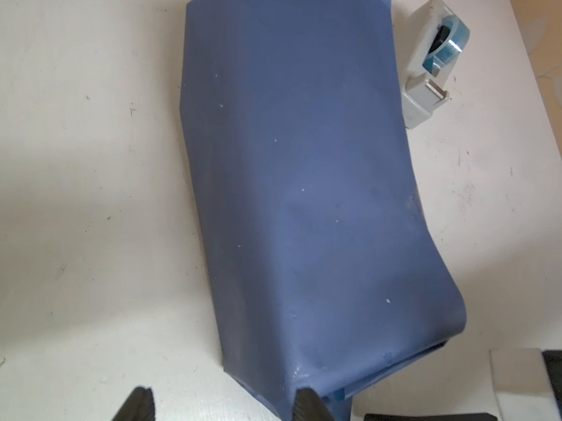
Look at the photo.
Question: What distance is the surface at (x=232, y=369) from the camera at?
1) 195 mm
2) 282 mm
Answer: 1

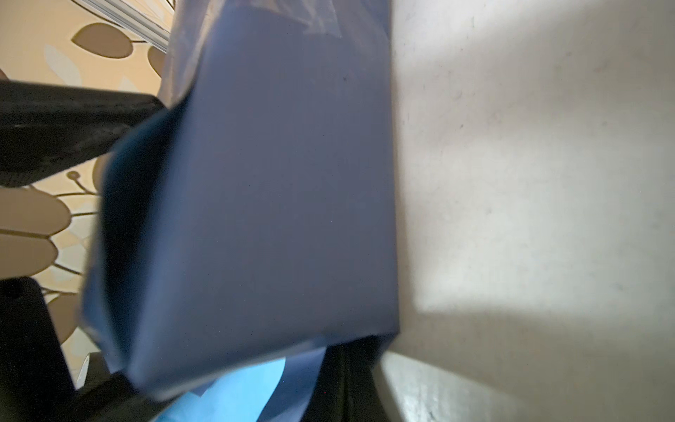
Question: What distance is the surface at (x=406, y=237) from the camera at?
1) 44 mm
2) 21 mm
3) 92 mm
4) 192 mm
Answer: 3

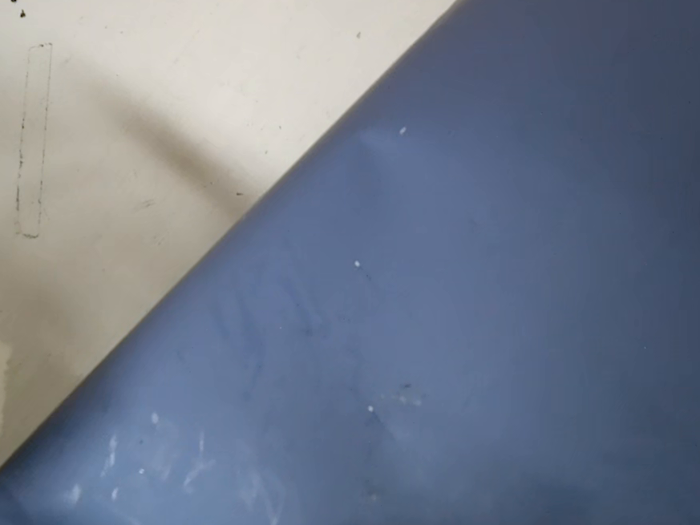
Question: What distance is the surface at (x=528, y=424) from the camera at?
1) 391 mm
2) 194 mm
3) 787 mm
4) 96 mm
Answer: 4

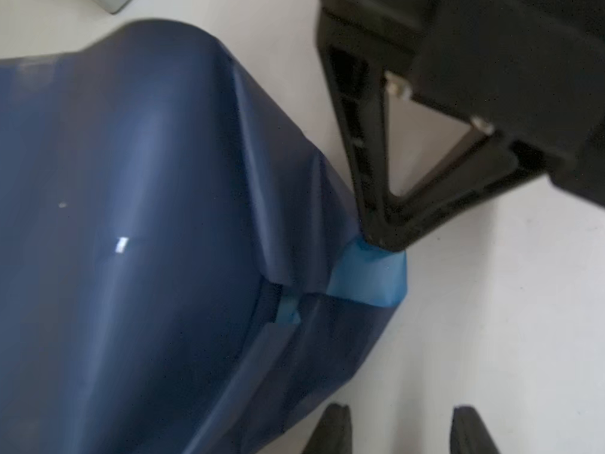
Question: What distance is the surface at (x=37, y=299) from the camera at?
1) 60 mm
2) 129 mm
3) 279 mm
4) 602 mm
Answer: 2

